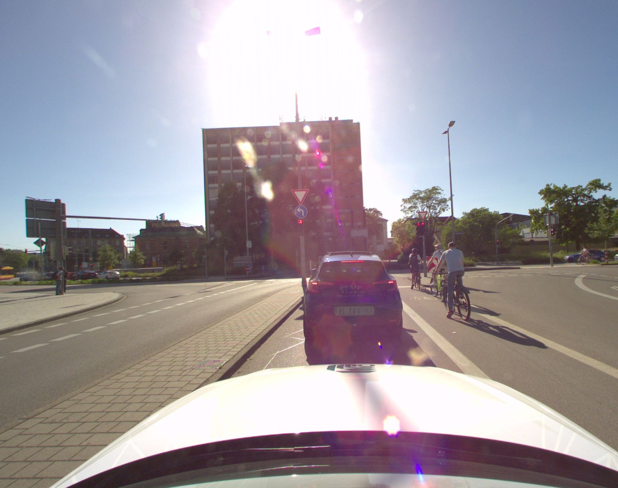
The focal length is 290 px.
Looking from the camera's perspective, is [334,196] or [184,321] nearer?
[184,321]

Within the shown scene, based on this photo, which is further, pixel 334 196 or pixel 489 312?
pixel 334 196

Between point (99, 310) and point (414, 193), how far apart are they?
6320 centimetres

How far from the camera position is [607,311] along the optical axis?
20.4ft

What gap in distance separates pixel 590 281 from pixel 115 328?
672 inches

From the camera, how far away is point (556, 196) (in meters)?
41.6

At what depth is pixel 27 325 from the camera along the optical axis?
909cm

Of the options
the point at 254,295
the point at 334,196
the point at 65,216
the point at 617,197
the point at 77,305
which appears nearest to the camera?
the point at 254,295

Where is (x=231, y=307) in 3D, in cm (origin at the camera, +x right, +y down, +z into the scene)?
(-234, 196, 952)

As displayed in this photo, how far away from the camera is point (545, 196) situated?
42145 mm

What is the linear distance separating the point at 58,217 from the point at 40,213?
0.88 metres

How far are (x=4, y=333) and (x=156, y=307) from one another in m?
3.51

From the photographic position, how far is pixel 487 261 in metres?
40.4

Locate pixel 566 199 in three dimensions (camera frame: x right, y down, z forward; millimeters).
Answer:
(40960, -7063, 41865)

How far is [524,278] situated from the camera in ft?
44.5

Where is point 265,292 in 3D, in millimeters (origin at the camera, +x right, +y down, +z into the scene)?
(-1822, 2109, 13037)

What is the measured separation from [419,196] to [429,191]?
13.1ft

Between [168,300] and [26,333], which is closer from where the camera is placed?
[26,333]

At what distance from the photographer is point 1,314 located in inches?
491

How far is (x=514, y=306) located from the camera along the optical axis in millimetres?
7367

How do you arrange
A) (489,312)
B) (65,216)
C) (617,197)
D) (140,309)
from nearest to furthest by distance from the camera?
(489,312)
(140,309)
(65,216)
(617,197)

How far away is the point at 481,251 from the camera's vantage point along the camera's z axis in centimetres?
5019

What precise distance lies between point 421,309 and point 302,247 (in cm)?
4674
